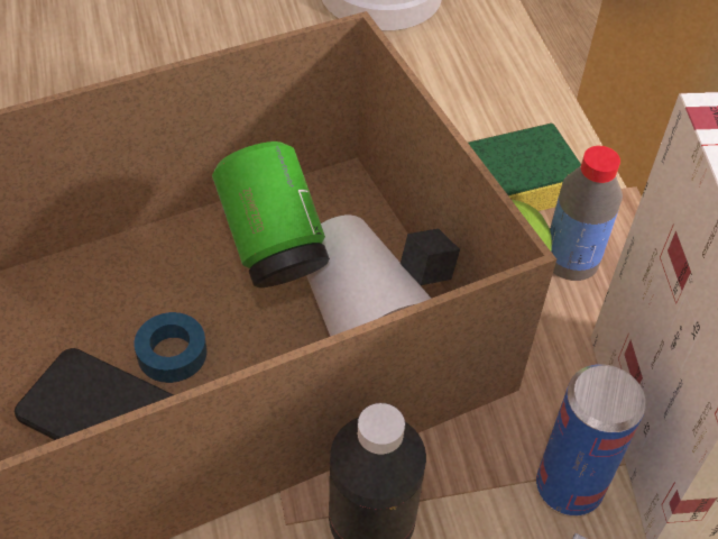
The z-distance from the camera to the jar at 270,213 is 773 mm.
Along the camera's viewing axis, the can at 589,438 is 680 mm out.
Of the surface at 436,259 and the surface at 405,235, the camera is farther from the surface at 405,235.
